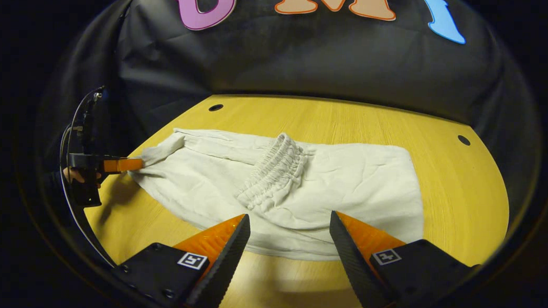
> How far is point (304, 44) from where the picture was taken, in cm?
39.7
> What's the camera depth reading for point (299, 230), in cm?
19.2
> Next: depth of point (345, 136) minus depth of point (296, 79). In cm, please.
-14.5
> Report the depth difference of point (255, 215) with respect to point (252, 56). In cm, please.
-26.4
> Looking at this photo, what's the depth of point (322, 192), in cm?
23.4
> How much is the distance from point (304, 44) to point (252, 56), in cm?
18.8
